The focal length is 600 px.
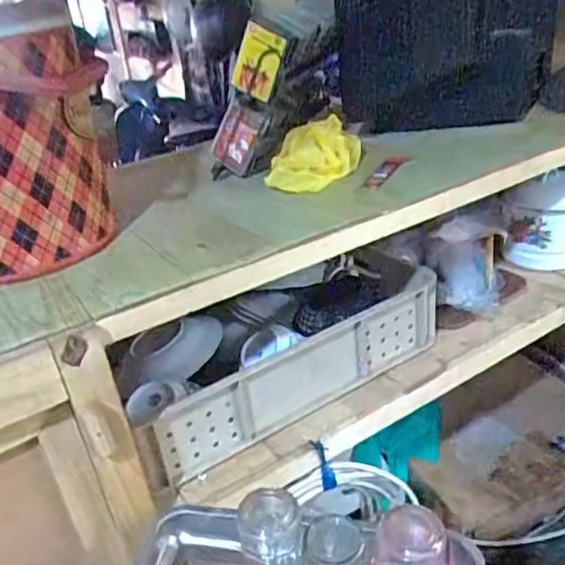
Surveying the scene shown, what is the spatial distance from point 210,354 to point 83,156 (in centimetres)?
44.2

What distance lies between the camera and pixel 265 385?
2.956 ft

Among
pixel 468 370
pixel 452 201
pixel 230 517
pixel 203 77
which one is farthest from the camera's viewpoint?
pixel 203 77

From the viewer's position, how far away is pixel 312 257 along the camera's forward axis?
2.602 feet

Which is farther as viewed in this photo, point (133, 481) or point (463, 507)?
point (463, 507)

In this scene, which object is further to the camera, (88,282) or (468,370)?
(468,370)

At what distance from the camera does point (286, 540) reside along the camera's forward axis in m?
0.639

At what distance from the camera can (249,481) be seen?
0.880 m

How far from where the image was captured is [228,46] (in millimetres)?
2134

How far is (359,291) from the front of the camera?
1133 millimetres

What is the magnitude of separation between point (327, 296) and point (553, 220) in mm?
533

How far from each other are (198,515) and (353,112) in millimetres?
900

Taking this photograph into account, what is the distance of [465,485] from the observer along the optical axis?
136.3cm

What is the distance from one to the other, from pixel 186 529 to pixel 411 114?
0.852m

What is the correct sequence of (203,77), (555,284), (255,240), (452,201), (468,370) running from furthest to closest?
1. (203,77)
2. (555,284)
3. (468,370)
4. (452,201)
5. (255,240)

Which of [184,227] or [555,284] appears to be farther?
[555,284]

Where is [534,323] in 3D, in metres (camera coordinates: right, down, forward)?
(0.493, 0.081, 1.172)

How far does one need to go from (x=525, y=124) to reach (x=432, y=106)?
0.218m

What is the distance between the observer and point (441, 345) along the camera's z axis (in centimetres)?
109.2

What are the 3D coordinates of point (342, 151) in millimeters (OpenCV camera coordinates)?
(97, -211, 962)

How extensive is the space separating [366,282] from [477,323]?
0.226 metres

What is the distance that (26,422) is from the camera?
2.168 ft

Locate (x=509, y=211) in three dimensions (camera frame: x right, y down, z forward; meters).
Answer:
(0.466, -0.145, 1.228)
